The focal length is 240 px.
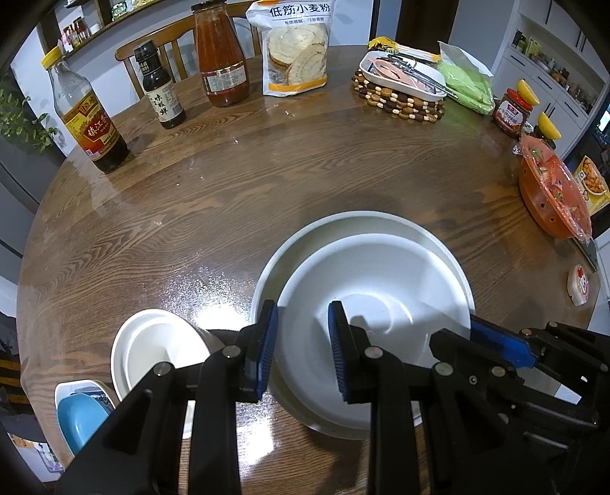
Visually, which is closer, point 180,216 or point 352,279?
point 352,279

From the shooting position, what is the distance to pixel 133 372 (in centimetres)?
11.3

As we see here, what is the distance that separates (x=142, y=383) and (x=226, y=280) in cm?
13.8

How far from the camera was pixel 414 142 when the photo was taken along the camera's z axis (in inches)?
10.35

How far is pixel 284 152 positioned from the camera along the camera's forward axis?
252 mm

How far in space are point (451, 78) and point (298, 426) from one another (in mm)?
560

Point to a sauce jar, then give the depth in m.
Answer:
(221, 57), 0.224 m

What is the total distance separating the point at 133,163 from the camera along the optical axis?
262mm

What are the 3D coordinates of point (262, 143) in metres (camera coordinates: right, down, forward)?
(-0.052, -0.127, 0.259)

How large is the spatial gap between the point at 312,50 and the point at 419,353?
1.241ft

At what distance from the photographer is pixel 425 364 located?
4.96 inches

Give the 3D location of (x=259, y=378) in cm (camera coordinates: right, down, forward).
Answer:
(-1.6, 4.4, 7.0)

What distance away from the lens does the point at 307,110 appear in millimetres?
289

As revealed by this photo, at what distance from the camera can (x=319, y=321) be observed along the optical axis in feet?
0.496

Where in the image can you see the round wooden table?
[267,183]

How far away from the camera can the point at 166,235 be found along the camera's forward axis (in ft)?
0.689

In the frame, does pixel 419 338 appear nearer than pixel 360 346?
No

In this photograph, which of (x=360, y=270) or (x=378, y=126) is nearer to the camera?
(x=360, y=270)

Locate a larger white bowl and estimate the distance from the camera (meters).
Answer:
(362, 219), 0.147 meters

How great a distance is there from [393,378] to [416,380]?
11mm

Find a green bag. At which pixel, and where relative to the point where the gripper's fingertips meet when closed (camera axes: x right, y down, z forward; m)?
[465,84], offset (0.301, -0.346, 0.148)

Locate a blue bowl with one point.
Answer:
(80, 419)

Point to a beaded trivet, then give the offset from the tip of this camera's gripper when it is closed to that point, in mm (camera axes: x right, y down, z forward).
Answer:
(400, 91), offset (145, -275, 146)
